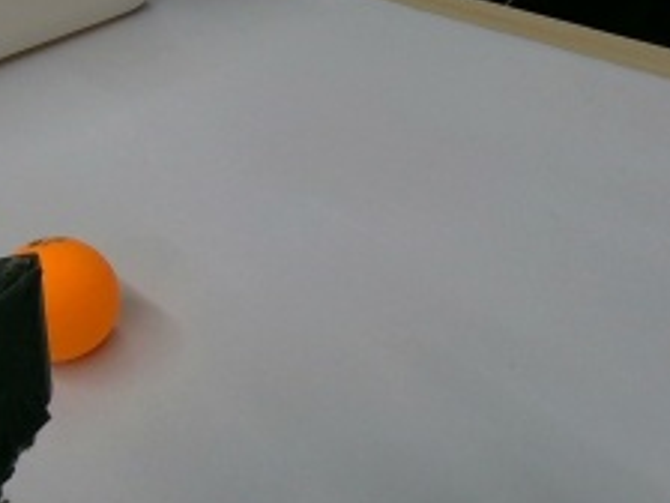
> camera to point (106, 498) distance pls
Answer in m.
approx. 0.180 m
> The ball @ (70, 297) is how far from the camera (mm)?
approx. 193 mm
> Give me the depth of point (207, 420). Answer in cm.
approx. 20.0 cm
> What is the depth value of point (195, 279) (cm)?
approx. 24.6 cm
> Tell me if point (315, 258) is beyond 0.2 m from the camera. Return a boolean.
true
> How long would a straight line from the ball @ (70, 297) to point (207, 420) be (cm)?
approx. 5.6 cm
